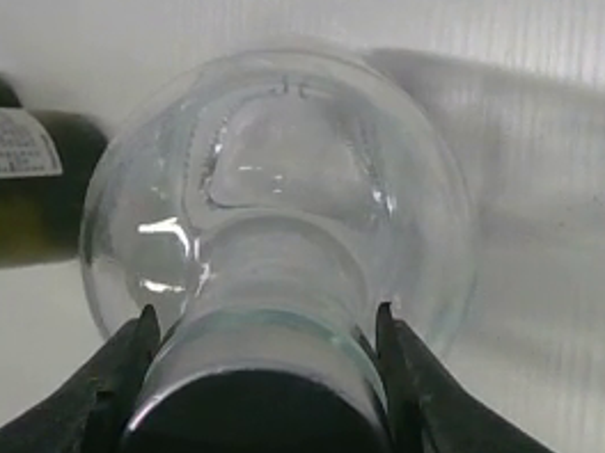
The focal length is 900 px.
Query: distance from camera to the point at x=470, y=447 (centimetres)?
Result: 9.1 cm.
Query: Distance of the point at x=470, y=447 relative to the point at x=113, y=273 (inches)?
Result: 4.1 in.
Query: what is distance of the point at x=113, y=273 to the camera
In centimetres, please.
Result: 17.8 cm.
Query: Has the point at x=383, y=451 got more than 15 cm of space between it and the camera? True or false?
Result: False.
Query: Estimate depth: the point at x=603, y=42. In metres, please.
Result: 0.285 m.
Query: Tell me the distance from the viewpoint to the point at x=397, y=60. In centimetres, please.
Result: 33.1 cm.
